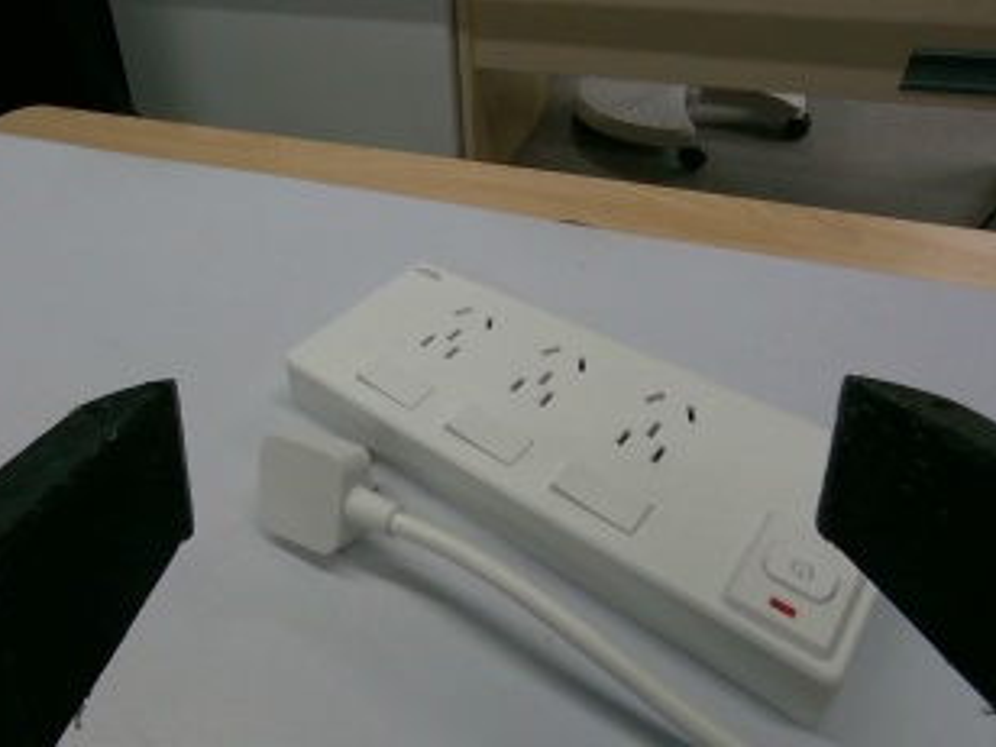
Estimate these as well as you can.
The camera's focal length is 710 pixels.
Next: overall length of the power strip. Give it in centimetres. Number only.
20.8
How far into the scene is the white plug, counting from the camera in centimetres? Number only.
22.6
